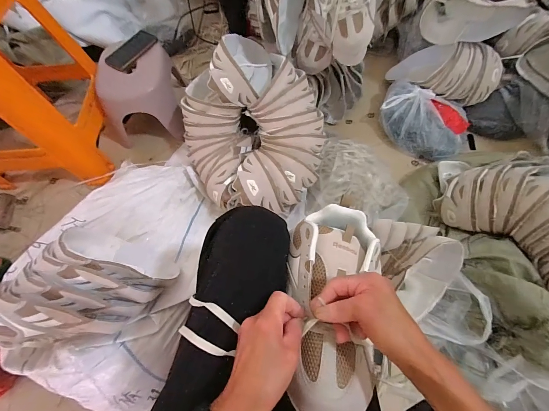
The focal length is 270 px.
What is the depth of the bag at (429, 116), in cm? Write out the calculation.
Edges: (380, 121), (468, 121)
True size ≈ 27.3 cm
Size in the image = 468 − 380 = 88 px
Depth = focal length × true size ÷ size in the image = 270 × 27.3 ÷ 88 = 83.8 cm
